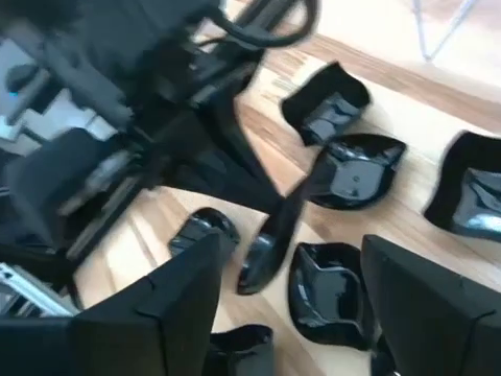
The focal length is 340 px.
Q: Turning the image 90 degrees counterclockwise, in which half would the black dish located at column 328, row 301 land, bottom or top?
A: Top.
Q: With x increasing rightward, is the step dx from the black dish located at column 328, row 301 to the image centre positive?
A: No.
